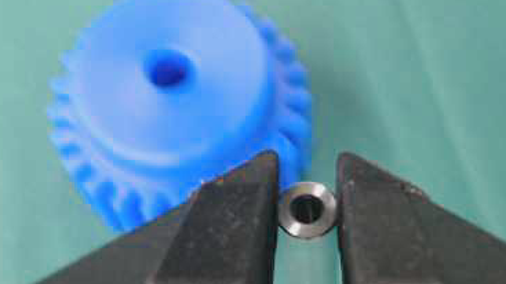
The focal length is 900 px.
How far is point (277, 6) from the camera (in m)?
0.324
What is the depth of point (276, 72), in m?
0.274
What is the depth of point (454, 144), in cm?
29.6
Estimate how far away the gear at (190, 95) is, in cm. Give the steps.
Actual span ≈ 7.8 cm
Edge pixels: (51, 133), (300, 66)
Span in pixels = √((300 - 51)² + (133 - 66)²) = 258 px
Distance from the camera = focal length · actual span / span in pixels = 900 · 7.8 / 258 = 27.2 cm
